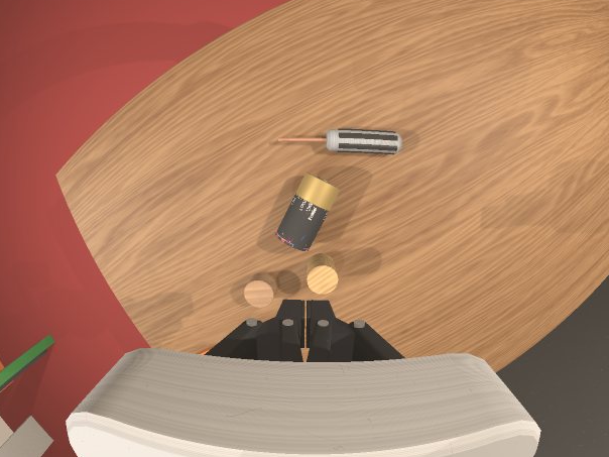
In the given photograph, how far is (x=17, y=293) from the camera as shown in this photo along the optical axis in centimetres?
99.9

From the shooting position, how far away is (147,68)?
78.9 cm

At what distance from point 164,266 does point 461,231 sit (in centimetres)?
31.6

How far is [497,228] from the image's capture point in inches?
10.42

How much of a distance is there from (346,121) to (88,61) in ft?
3.938

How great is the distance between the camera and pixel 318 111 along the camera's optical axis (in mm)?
246

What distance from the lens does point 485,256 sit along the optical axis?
0.891ft

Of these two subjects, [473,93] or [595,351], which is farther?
[595,351]

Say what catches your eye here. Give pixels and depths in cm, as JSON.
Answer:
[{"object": "screwdriver", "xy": [358, 141], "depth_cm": 23.2}, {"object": "cylinder", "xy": [322, 273], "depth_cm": 23.9}, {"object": "battery", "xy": [307, 212], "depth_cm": 23.1}]

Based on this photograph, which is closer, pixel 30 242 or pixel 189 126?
pixel 189 126

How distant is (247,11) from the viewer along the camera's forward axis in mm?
750

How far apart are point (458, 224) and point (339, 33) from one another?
0.738ft

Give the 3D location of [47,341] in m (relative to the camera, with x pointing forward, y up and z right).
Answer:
(0.998, -0.610, -1.376)

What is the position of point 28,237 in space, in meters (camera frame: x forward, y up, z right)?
(0.928, -0.047, -1.352)

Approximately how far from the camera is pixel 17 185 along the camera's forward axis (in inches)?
34.47

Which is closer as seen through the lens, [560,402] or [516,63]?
[516,63]

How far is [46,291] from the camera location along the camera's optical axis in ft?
3.222

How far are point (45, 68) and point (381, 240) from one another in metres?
1.545
